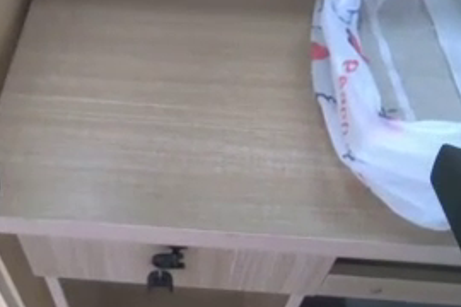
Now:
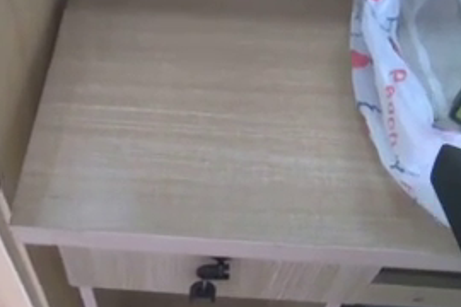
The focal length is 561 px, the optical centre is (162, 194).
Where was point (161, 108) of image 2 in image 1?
[121, 99]
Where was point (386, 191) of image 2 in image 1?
[341, 181]
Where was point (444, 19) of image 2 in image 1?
[406, 13]
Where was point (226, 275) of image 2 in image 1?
[181, 264]
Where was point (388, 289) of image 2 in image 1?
[346, 280]
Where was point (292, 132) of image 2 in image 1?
[250, 123]
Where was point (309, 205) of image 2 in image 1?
[263, 195]
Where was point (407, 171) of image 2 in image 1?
[357, 159]
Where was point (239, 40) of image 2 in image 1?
[202, 33]
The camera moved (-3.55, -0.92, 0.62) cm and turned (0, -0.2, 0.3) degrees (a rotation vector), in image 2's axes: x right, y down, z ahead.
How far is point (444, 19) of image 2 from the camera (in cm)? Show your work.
Same point in image 1: (406, 13)
Lens distortion: small
With the camera's turn undone = (406, 13) rotated by (0, 0.2, -0.3) degrees = (407, 11)
Shift in x = 407 - 444 = -37 px
Pixels from centre = 407 - 162 = 245 px
Depth = (focal length * move right - pixels from centre * move ahead) / shift = (561 * (-3.55) - 245 * 0.62) / (-37) = (-1991.55 - 151.9) / (-37) = -2143.45 / (-37) = 57.9 cm
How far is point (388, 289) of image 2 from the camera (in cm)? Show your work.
Same point in image 1: (346, 280)
Lens distortion: small
With the camera's turn undone = (346, 280) rotated by (0, 0.2, -0.3) degrees = (349, 279)
Shift in x = 349 - 388 = -39 px
Pixels from centre = 349 - 162 = 187 px
Depth = (focal length * move right - pixels from centre * move ahead) / shift = (561 * (-3.55) - 187 * 0.62) / (-39) = (-1991.55 - 115.94) / (-39) = -2107.49 / (-39) = 54.0 cm
